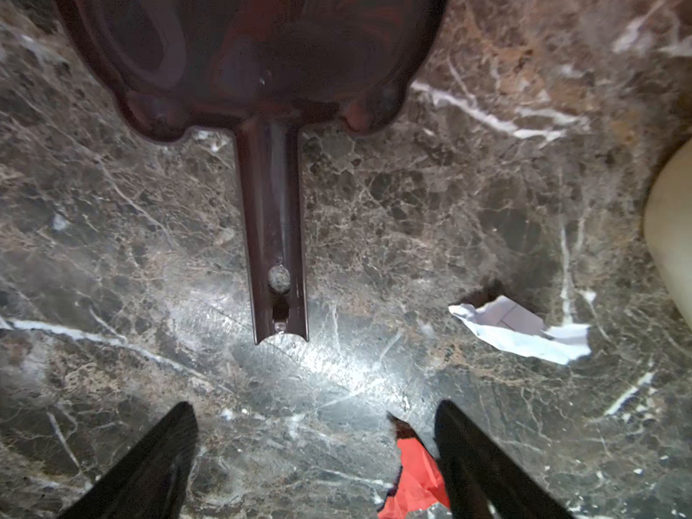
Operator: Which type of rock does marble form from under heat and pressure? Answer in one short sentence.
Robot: Marble forms from limestone.
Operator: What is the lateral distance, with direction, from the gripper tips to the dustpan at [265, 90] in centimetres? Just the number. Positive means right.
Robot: -2.0
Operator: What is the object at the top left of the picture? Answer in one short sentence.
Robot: It is a dark brown dustpan with its handle pointing down.
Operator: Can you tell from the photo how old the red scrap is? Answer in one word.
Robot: Unknown
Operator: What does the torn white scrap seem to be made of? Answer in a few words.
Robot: Thin paper
